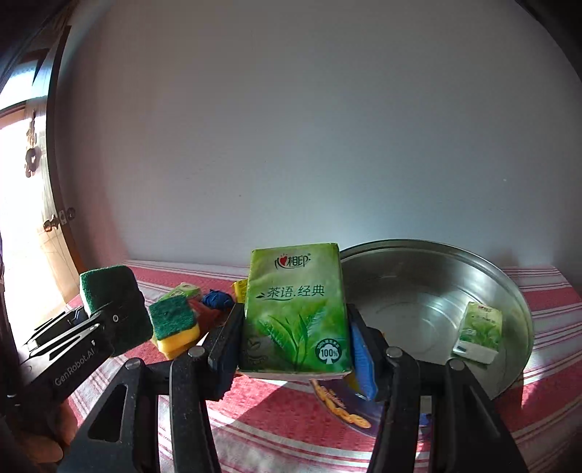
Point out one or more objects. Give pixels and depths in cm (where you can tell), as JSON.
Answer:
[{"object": "round metal tin", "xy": [418, 291]}, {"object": "green tissue pack", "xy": [297, 309], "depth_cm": 10.6}]

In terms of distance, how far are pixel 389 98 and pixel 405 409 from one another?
0.36 metres

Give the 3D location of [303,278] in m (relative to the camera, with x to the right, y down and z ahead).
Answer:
(0.007, 0.014, 0.116)

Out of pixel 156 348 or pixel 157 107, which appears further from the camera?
pixel 157 107

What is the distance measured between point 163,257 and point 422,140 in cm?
65.4

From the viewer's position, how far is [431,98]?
228 mm

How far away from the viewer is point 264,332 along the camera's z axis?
0.10 m

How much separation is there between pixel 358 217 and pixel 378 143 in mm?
132

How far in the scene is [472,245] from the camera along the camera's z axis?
0.32m

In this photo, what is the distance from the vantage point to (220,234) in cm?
47.3

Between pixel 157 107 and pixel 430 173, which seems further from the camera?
pixel 157 107

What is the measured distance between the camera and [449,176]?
28.2cm

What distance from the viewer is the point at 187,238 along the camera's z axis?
0.50 m

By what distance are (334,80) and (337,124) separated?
0.08 m

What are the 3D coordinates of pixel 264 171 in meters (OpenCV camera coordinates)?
(-0.047, -0.143, 0.383)

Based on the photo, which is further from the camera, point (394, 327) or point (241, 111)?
point (241, 111)

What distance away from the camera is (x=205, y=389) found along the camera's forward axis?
0.210 ft

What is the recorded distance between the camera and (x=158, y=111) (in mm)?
366
